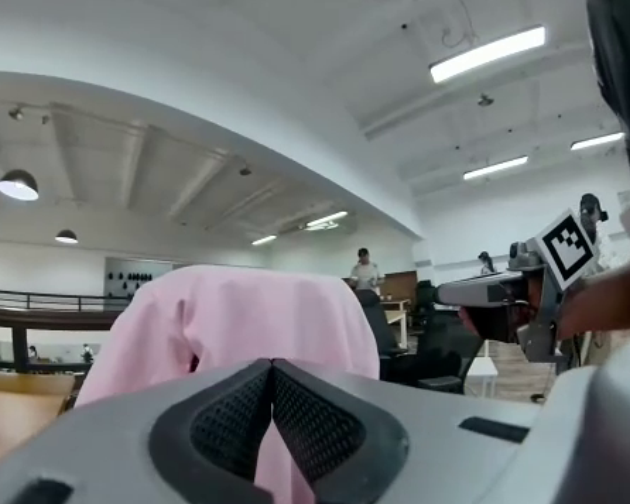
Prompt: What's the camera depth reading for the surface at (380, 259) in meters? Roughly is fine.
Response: ~6.1 meters

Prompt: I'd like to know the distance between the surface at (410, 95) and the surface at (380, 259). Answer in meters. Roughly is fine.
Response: ~4.2 meters

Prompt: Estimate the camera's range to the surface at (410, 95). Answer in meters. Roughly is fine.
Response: ~2.8 meters

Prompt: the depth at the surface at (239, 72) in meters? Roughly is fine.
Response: ~1.5 meters

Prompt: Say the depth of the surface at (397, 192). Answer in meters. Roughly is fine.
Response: ~4.1 meters

